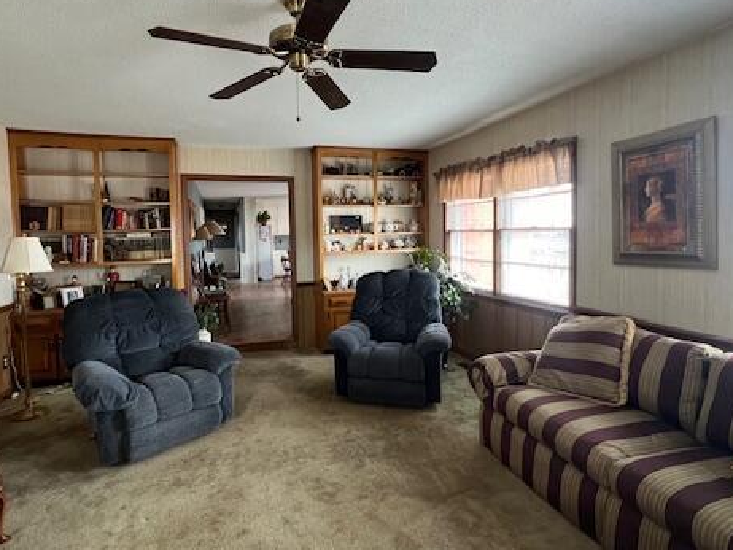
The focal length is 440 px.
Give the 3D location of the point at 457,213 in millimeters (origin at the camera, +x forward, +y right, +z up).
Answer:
(5181, 1042, 724)

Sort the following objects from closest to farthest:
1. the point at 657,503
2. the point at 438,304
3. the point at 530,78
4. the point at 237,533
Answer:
the point at 657,503 < the point at 237,533 < the point at 530,78 < the point at 438,304

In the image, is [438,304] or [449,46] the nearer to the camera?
[449,46]

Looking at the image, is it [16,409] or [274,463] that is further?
[16,409]

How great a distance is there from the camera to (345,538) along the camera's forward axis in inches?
82.8

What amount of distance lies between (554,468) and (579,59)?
2.41 metres

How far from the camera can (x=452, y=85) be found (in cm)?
320

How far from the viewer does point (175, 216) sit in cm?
473

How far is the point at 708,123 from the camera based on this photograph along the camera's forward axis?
2.54 m

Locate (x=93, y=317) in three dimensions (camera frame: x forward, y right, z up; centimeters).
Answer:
(314, -199, -30)

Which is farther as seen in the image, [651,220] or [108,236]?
[108,236]

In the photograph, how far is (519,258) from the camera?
14.0ft

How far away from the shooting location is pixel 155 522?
221cm

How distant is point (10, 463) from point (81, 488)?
0.71 meters

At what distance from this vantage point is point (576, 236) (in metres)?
3.52

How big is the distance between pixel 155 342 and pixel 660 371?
3.31 m

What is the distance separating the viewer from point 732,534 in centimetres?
152

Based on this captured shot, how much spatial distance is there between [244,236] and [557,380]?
10449mm

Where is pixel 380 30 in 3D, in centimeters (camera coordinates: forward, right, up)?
(229, 7, 129)

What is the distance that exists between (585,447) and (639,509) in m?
0.31

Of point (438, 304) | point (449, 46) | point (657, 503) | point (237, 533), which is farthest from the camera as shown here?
point (438, 304)

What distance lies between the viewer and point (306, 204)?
5492mm

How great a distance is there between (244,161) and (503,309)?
337 cm
